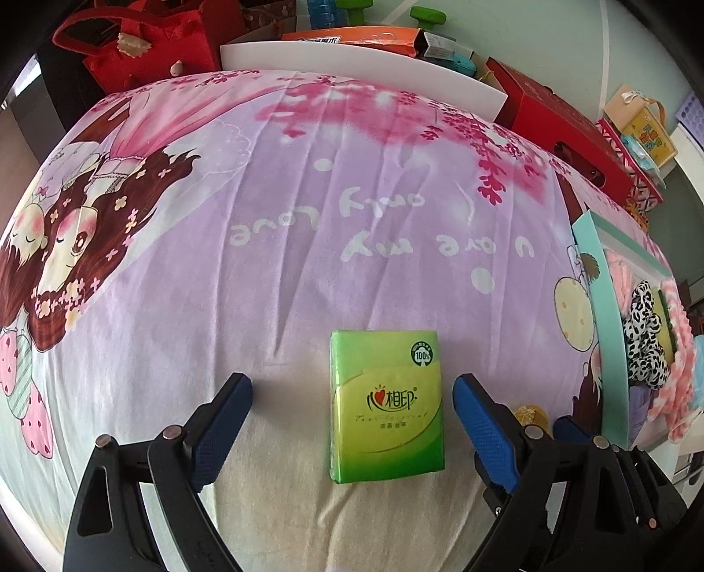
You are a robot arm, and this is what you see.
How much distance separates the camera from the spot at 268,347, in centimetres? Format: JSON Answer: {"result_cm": 12.5}
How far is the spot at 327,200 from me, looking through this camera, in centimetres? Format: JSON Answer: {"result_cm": 16.3}
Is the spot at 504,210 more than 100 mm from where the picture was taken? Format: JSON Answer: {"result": true}
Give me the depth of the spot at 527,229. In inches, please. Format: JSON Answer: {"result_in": 7.3}
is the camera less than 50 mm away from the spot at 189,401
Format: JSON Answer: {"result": false}
